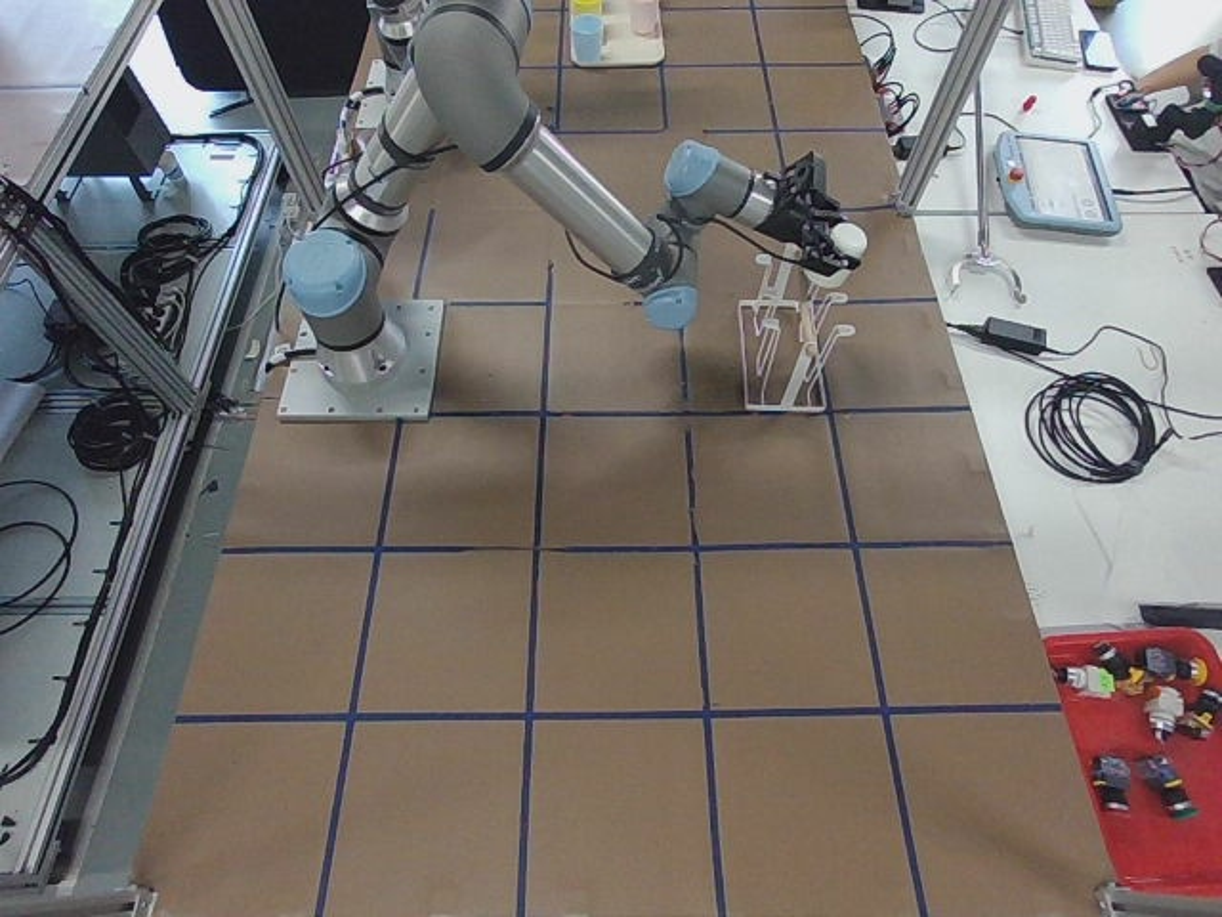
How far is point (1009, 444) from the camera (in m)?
1.231
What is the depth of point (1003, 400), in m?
1.279
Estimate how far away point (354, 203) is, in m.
1.061
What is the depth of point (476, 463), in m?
1.141
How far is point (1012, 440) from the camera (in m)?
1.235
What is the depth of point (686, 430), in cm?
116.0
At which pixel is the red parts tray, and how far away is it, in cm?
(1142, 703), 100.2 cm
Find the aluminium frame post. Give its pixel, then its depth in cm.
(976, 41), 110.5 cm
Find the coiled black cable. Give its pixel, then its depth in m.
(1091, 426), 1.239 m
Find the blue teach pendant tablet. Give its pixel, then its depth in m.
(1058, 184), 1.523 m
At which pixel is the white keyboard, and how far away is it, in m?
(1053, 41), 1.765 m
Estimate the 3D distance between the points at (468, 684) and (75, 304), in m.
1.346
